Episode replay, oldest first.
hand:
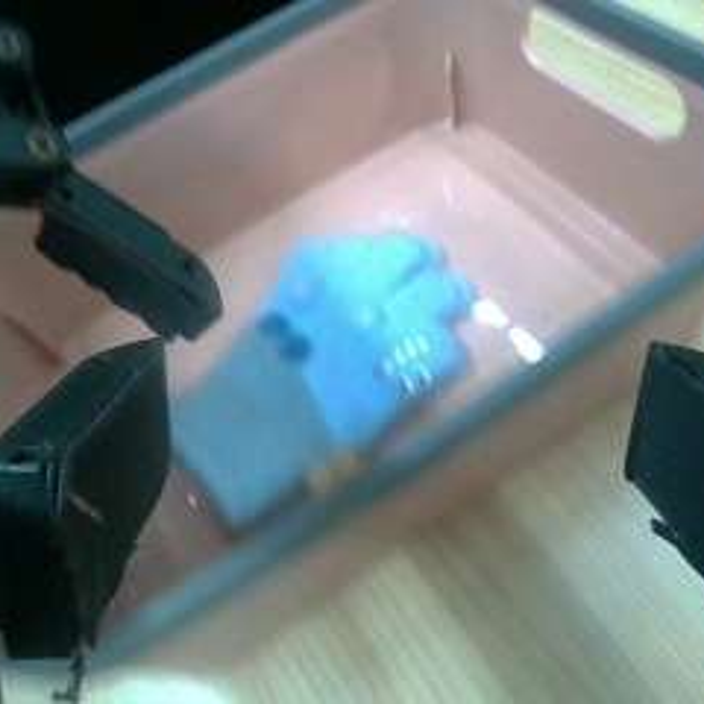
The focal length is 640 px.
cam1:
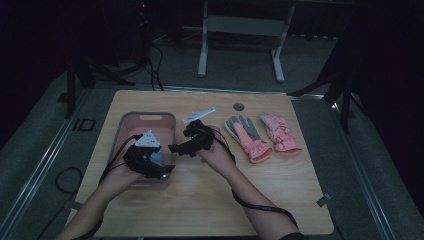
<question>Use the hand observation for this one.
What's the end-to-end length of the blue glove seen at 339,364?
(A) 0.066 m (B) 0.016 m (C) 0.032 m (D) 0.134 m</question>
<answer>D</answer>
